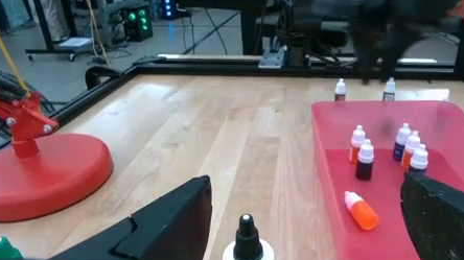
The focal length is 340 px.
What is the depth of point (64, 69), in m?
3.541
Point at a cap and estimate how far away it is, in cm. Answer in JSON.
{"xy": [419, 158], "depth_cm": 39.0}
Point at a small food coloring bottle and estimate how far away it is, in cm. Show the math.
Pixel: (366, 217)
Endpoints: (346, 191), (373, 227)
Span in pixels = √((373 - 346)² + (227 - 191)²) = 45 px
Real span ≈ 4.6 cm
Distance = focal length · real span / span in pixels = 340 · 4.6 / 45 = 34.8 cm
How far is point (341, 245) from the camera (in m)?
0.286
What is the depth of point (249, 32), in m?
1.198
